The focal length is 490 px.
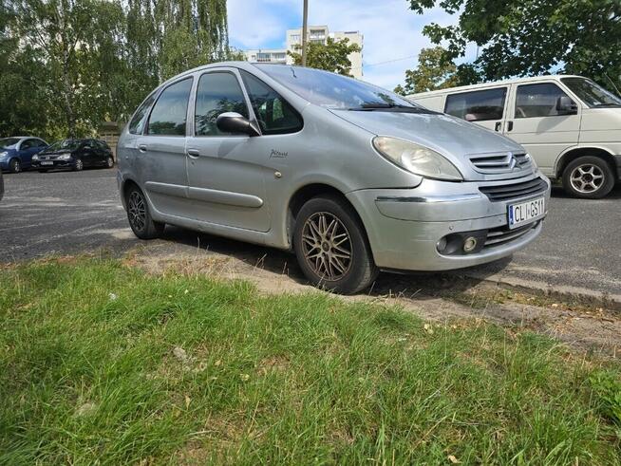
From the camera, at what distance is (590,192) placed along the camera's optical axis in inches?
291

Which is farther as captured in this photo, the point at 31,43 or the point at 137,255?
the point at 31,43

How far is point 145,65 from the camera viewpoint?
2750cm

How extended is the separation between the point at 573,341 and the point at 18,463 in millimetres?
2470

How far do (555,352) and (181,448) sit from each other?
1.71 meters

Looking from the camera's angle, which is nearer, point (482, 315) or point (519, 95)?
point (482, 315)

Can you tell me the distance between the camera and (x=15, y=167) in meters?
19.9

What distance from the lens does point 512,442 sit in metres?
1.58

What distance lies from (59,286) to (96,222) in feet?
11.7

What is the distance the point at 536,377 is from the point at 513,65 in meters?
11.3

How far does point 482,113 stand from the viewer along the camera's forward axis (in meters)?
8.41

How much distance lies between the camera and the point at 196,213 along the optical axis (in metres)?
4.33

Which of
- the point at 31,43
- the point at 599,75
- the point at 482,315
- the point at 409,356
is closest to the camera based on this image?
the point at 409,356

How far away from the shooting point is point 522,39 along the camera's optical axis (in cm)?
1126

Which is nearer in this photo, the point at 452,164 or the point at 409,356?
the point at 409,356

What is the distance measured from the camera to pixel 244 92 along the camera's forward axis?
3.84 metres

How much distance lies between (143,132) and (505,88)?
19.8 ft

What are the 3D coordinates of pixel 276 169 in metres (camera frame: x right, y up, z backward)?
(-0.24, 0.46, -3.48)

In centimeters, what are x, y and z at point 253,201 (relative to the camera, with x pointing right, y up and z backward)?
(-44, 24, -370)

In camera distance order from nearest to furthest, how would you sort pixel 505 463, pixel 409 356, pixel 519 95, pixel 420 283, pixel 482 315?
pixel 505 463 < pixel 409 356 < pixel 482 315 < pixel 420 283 < pixel 519 95

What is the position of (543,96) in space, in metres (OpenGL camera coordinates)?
(3.71, 2.18, -7.72)

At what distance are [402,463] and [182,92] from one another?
3.95 metres

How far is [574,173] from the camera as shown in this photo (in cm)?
755
